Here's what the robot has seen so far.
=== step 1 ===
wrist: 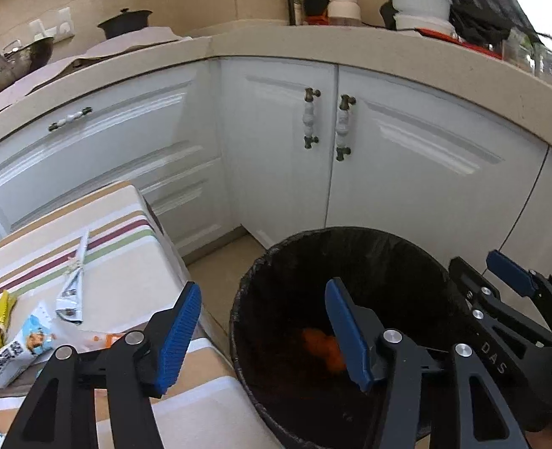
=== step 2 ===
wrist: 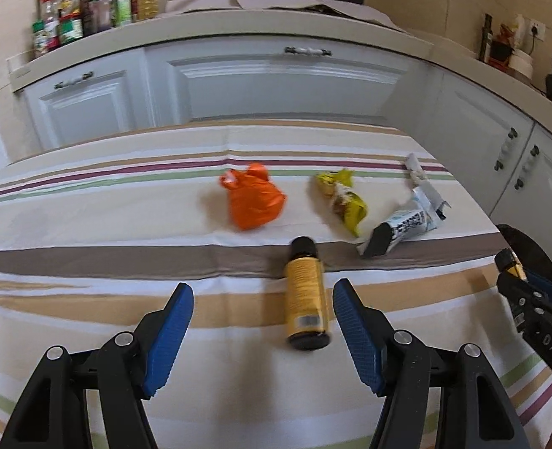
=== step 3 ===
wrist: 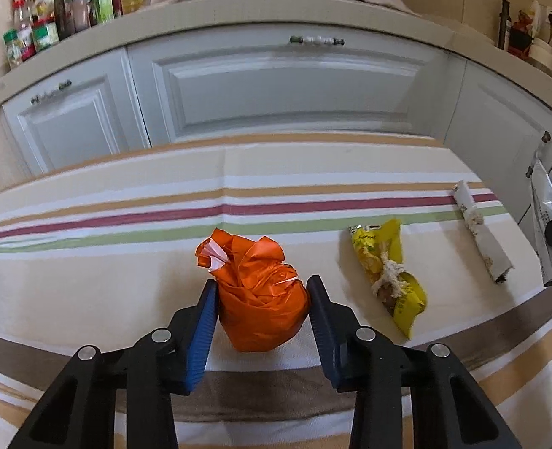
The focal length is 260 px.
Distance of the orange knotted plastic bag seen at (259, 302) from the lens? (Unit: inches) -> 3.8 in
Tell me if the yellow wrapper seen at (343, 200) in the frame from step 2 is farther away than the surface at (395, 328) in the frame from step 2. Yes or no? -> yes
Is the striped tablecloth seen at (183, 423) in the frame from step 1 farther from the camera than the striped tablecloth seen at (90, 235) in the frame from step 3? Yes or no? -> no
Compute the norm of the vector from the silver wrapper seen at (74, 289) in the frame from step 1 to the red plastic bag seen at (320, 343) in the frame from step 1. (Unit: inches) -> 13.1 in
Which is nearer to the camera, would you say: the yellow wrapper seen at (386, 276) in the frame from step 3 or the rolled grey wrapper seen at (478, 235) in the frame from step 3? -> the yellow wrapper
